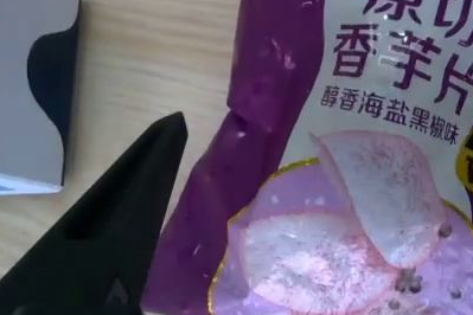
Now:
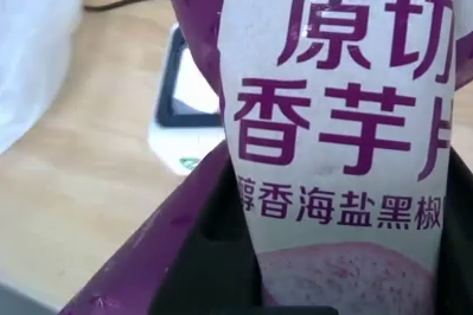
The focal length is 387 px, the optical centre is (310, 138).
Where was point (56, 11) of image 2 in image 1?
out of view
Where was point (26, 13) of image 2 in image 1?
out of view
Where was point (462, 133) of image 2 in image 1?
hidden
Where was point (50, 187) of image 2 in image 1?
out of view
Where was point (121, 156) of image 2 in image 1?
out of view
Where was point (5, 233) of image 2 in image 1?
out of view
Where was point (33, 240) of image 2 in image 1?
out of view
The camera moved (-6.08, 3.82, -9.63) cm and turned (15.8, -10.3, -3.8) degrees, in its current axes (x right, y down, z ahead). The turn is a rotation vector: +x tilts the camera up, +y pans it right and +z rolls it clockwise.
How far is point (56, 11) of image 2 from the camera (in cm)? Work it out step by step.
In image 1: out of view, so can't triangulate
Depth by eye ≈ 38.6 cm
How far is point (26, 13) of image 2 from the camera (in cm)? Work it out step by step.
In image 1: out of view, so can't triangulate
Depth by eye ≈ 36.1 cm
